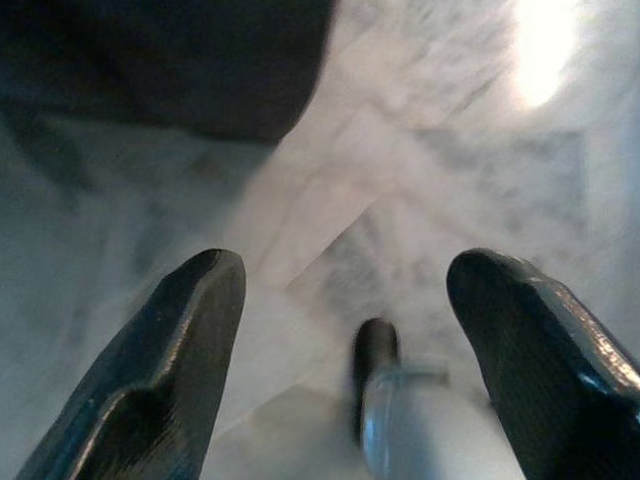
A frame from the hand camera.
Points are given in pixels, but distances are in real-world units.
direct distance the point at 334,202–the point at 348,335	0.210 metres
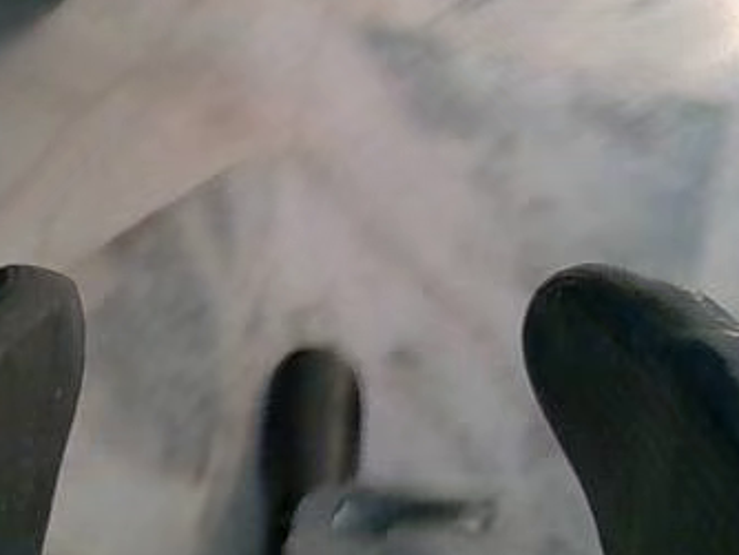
direct distance the point at 127,531–the point at 251,518	0.088 metres
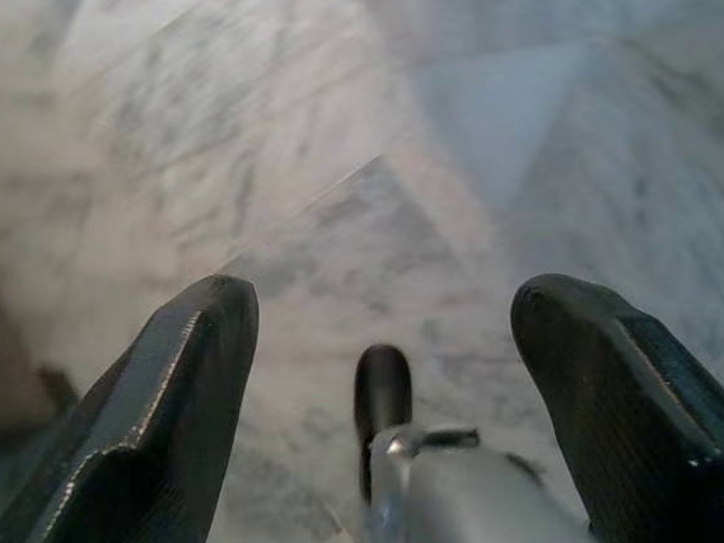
direct distance the point at 185,130–the point at 262,73	0.128 metres
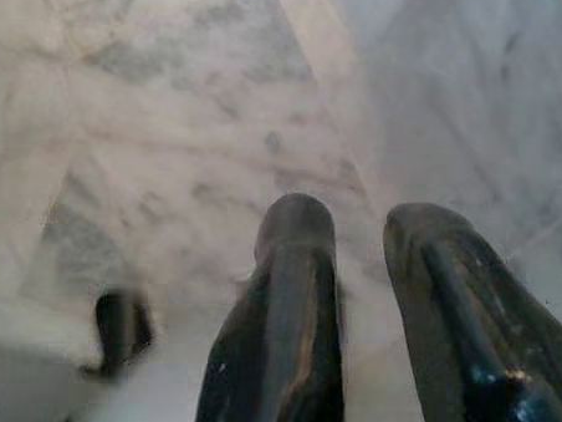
direct distance the point at 320,191–the point at 316,1	0.248 metres
